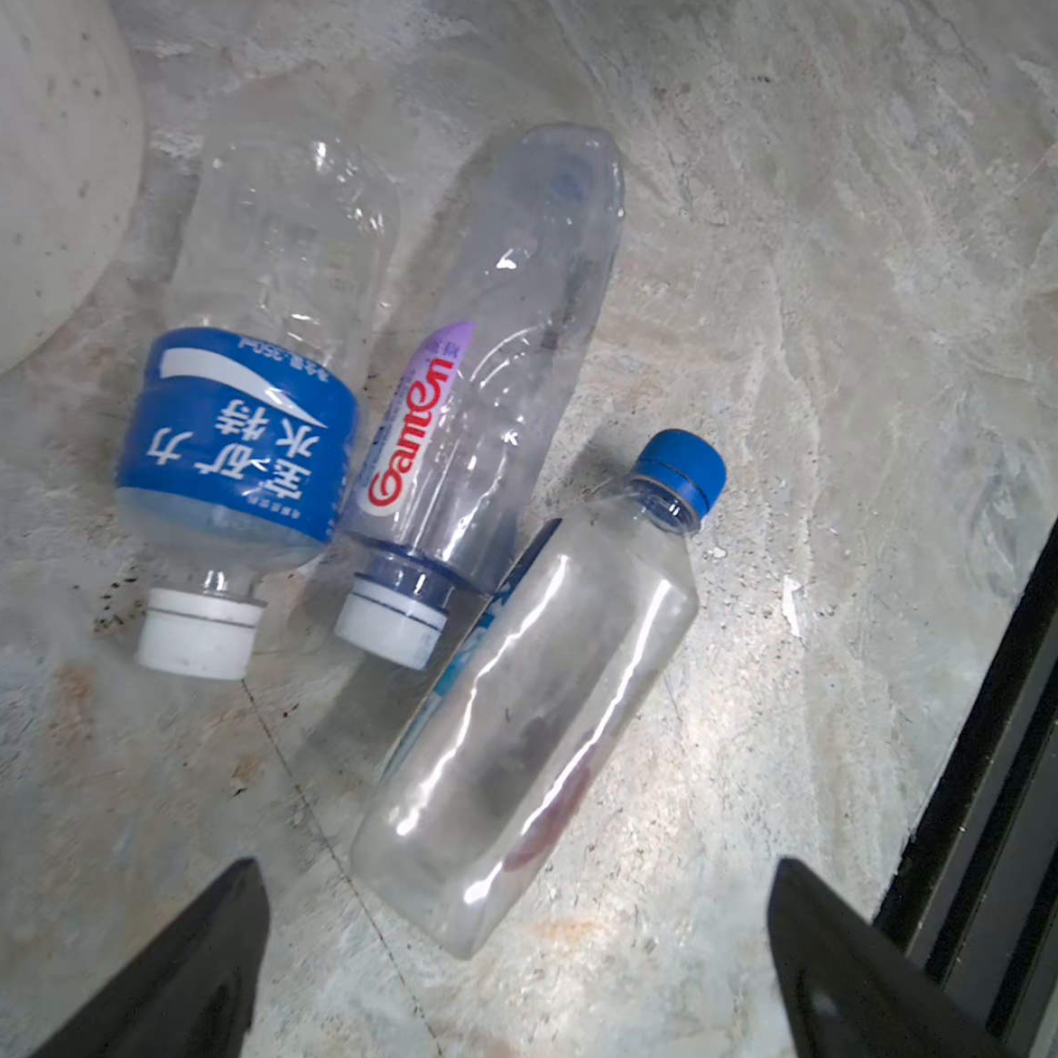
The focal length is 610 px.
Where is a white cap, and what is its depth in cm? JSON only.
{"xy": [196, 637], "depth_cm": 16.9}
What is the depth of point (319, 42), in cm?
25.8
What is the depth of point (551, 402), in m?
0.208
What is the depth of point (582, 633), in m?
0.181
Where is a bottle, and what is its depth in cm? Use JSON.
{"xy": [544, 682], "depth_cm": 17.7}
